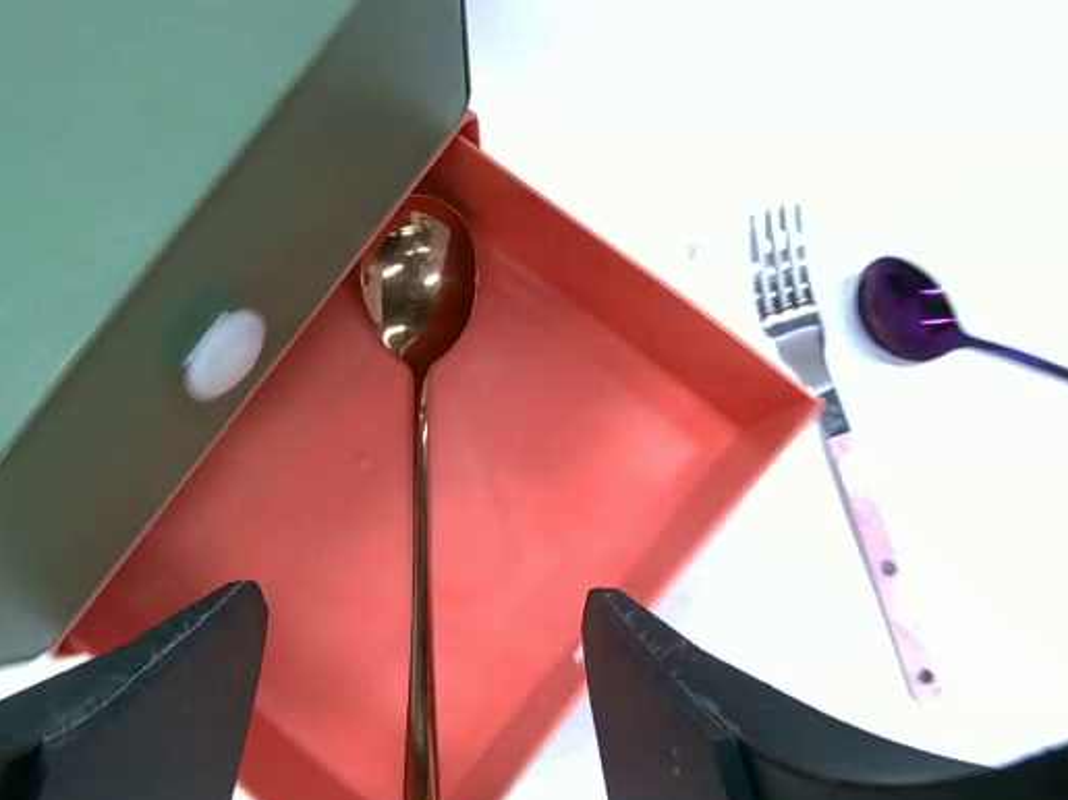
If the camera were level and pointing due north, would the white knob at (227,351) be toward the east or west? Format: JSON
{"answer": "west"}
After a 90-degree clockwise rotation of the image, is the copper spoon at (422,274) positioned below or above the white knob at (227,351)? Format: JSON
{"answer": "below"}
